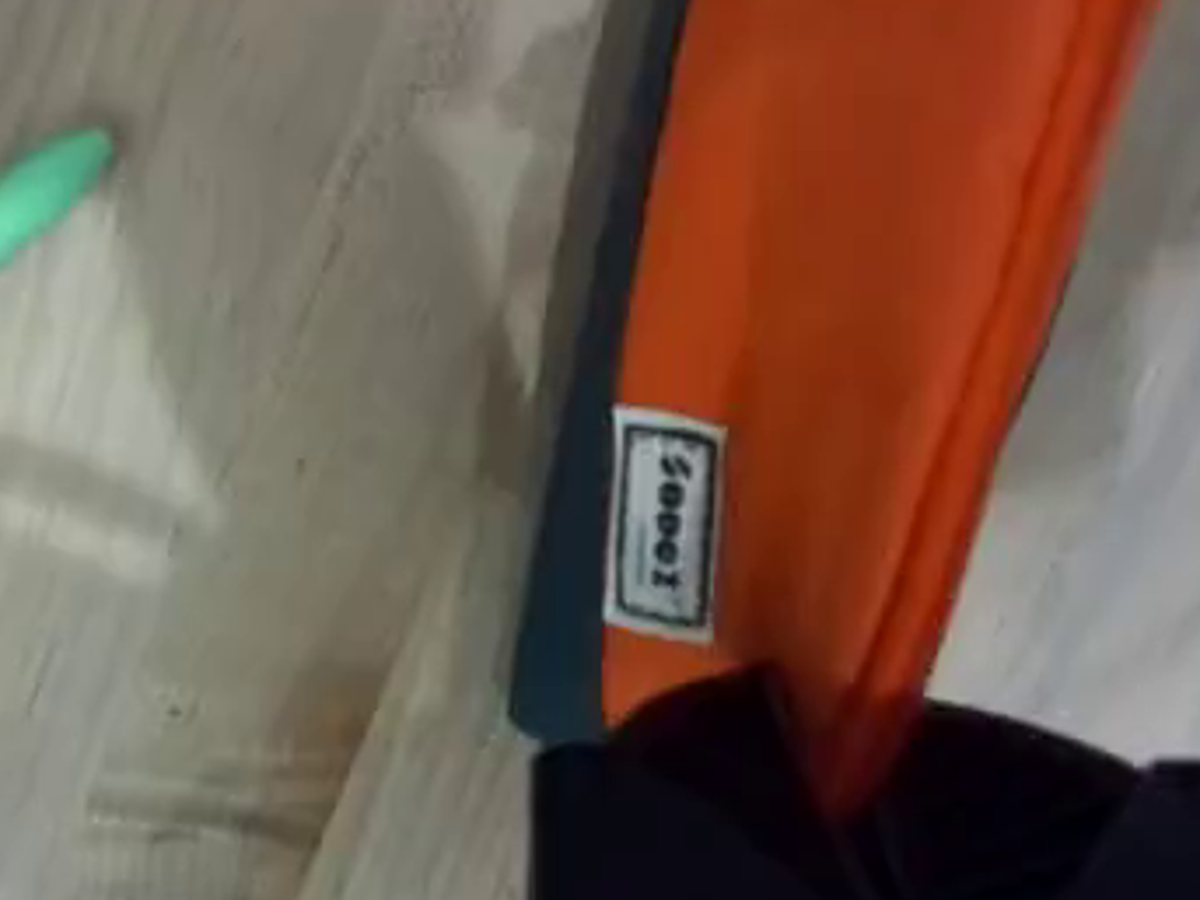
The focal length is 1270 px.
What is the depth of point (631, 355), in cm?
20.8
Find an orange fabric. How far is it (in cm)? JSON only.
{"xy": [893, 78], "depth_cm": 16.9}
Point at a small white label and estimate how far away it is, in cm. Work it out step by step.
Position in the image: (662, 555)
Endpoints: (658, 637), (669, 416)
Size in pixels = sqrt((669 - 658)^2 + (637 - 416)^2) = 221 px
Actual size: about 3.5 cm
Distance = focal length * actual size / size in pixels = 1270 * 3.5 / 221 = 20.1 cm
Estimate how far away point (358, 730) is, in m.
0.250
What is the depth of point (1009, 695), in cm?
29.7
